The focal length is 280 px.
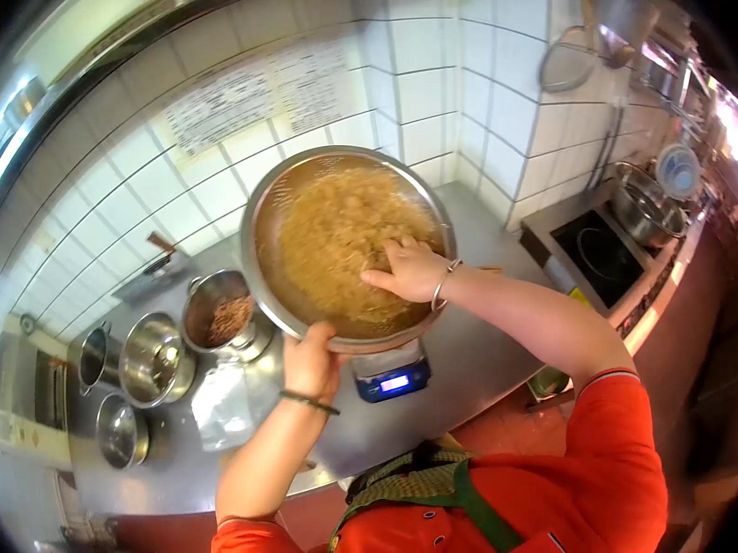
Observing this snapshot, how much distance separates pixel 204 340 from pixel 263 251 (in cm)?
44.7

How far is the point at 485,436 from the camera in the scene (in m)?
1.185

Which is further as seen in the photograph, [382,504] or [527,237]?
[527,237]

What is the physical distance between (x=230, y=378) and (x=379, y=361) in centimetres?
35.2

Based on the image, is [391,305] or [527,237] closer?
[391,305]

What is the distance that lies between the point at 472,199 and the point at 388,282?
635 mm

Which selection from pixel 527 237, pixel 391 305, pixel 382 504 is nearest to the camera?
pixel 382 504

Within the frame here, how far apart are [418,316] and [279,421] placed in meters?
0.208

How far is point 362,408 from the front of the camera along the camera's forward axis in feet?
1.763

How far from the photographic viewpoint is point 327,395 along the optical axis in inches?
10.75

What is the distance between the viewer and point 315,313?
1.236 ft

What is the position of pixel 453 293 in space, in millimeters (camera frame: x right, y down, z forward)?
(90, 18, 291)

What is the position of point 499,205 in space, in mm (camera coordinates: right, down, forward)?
(384, -211, 750)

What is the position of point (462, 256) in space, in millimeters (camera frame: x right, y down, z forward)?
(287, -63, 840)

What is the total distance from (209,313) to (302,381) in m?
0.535

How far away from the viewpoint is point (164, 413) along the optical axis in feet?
1.825

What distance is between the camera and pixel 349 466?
19.73 inches

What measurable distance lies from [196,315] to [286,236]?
0.418 metres

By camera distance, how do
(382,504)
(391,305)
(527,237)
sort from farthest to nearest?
1. (527,237)
2. (391,305)
3. (382,504)

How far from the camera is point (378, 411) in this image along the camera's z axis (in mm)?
540

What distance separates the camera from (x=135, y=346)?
0.623 meters

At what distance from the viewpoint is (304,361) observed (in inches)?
10.70
